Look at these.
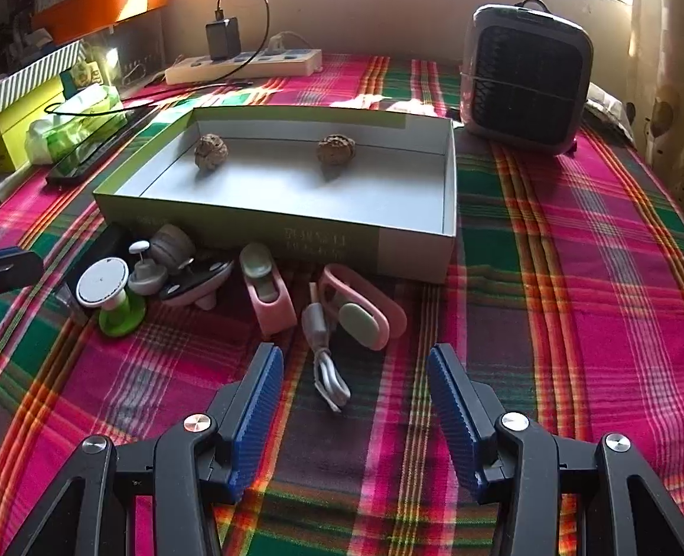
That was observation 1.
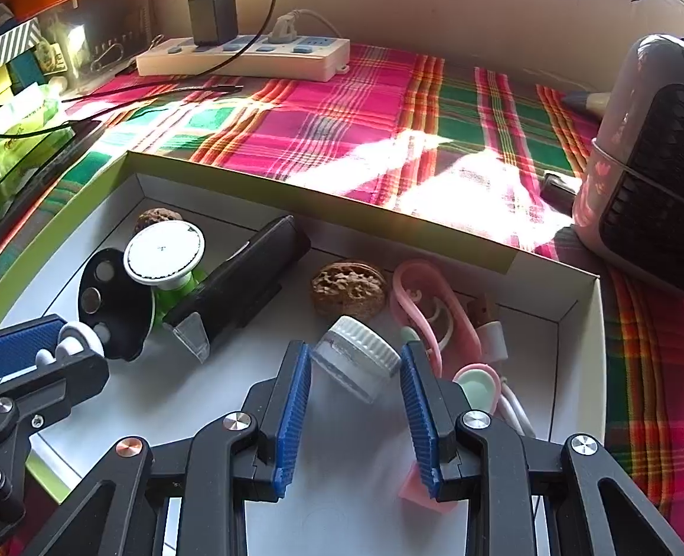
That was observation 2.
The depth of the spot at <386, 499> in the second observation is 106 mm.
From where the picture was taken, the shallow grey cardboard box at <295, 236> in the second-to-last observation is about 193 mm away.
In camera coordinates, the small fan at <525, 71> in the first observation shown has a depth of 243 mm.
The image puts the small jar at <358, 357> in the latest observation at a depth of 111 mm.
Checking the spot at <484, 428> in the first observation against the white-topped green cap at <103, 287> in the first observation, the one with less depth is the spot at <484, 428> in the first observation.
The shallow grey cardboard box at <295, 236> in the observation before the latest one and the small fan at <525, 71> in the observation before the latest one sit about 241 mm from each other.
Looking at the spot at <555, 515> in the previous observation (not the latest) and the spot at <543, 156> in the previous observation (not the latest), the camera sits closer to the spot at <555, 515> in the previous observation (not the latest).
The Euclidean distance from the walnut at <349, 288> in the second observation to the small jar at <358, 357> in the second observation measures 28 mm.
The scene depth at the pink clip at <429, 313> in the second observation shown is 135 mm.
